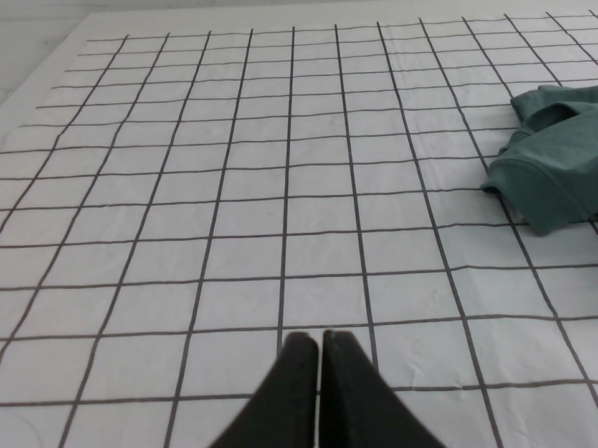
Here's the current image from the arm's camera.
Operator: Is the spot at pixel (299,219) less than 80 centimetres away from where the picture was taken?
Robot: yep
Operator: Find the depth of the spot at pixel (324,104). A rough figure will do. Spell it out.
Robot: forty-nine centimetres
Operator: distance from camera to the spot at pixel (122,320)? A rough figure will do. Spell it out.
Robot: thirty-one centimetres
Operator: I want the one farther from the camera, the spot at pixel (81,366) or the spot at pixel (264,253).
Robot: the spot at pixel (264,253)
